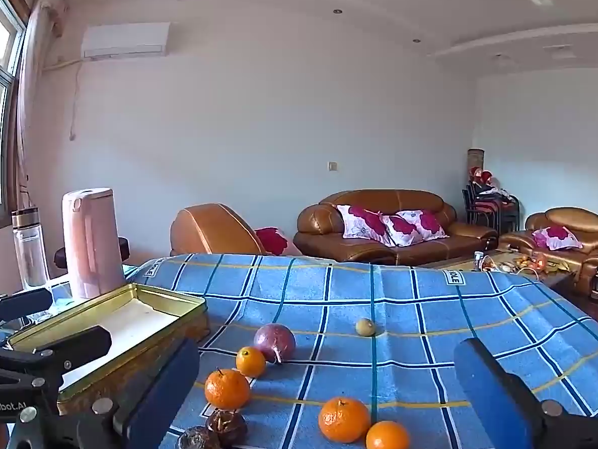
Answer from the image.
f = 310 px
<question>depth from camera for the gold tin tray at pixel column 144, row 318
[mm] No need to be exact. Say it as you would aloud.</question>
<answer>four hundred fifty-nine millimetres</answer>
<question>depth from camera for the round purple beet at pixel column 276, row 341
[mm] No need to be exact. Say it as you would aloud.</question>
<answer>three hundred sixty millimetres</answer>
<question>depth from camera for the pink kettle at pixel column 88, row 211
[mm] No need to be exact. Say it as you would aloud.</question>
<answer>four hundred fifty-three millimetres</answer>
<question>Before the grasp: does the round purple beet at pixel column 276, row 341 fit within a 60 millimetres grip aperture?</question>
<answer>yes</answer>
